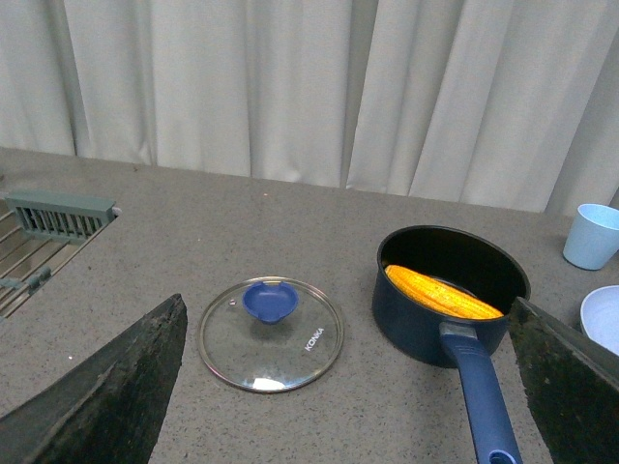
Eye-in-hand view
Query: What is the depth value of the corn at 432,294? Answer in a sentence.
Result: In this image, the depth of the corn at 432,294 is roughly 0.425 m.
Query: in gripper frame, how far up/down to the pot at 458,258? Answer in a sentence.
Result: The up/down move of the end effector in its own frame that lines it up with the pot at 458,258 is 0.212 m down.
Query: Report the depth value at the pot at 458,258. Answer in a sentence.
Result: The distance between the camera and the pot at 458,258 comes out to 0.510 m.
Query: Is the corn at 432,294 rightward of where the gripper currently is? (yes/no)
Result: Yes
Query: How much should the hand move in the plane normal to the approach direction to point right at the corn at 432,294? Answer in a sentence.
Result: The sideways and vertical offset from the gripper's axis to the corn at 432,294 is 0.127 m to the right and 0.199 m down.
